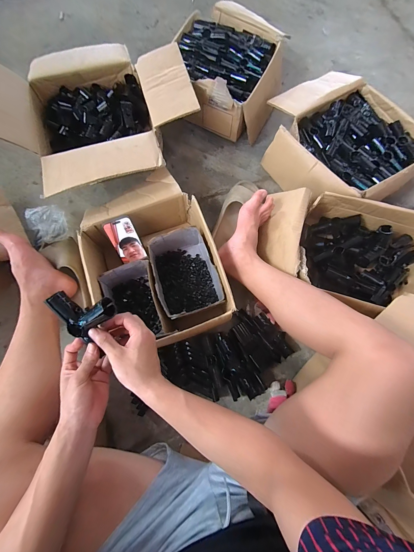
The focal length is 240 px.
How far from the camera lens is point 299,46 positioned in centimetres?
94.1

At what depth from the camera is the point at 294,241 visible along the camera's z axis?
577mm

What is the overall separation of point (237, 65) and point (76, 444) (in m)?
1.042

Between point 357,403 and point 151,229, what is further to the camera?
point 151,229

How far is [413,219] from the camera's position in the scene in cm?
63.0

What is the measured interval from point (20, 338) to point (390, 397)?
689mm

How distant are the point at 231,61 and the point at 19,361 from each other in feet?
3.312

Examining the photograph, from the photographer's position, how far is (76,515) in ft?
1.199

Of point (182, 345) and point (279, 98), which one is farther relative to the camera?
point (279, 98)

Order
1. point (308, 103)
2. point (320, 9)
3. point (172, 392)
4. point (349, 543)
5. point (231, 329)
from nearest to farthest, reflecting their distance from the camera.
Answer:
point (349, 543) → point (172, 392) → point (231, 329) → point (308, 103) → point (320, 9)

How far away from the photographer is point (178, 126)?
80.5 centimetres

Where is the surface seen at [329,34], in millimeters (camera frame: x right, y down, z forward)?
(502, -988, 963)

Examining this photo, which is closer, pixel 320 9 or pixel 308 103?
pixel 308 103

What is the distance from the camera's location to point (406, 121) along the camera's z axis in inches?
27.78

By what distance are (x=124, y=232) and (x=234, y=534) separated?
0.601 metres

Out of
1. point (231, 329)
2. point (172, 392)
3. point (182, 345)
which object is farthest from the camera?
point (231, 329)

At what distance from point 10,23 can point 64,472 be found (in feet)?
4.912

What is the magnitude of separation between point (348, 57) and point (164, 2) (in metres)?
0.787

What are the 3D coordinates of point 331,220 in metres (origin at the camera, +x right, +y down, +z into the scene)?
(0.354, -0.158, 0.671)

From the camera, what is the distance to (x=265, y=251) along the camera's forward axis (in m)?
0.639

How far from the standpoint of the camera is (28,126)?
0.629 meters

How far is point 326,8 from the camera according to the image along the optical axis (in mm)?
1011

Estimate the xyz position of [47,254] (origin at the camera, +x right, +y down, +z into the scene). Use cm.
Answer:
(-41.6, -5.7, 61.5)
